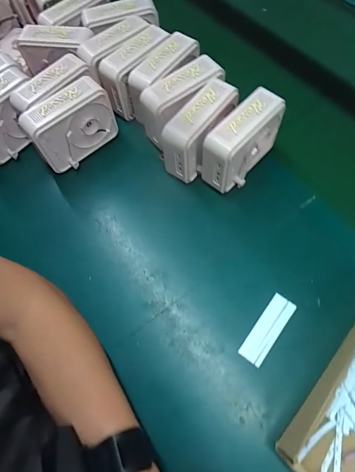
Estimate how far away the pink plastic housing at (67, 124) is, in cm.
47.0
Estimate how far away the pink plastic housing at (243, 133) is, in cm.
43.8
